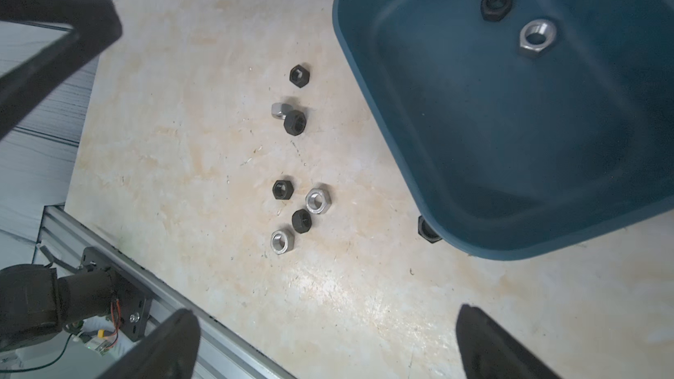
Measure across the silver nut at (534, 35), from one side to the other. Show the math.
True size ≈ 2.4 cm
Opposite edges: (525, 25), (546, 48)
Size in the image = sqrt((546 - 525)^2 + (48 - 25)^2) = 31 px
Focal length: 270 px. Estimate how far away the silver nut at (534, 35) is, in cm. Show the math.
Distance from the camera = focal length * true size / size in the image = 270 * 2.4 / 31 = 20.9 cm
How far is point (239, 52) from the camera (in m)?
0.377
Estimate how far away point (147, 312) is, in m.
0.391
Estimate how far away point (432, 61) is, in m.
0.252
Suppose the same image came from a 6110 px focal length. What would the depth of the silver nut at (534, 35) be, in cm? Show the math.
Distance from the camera = focal length * true size / size in the image = 6110 * 2.4 / 31 = 473.0 cm
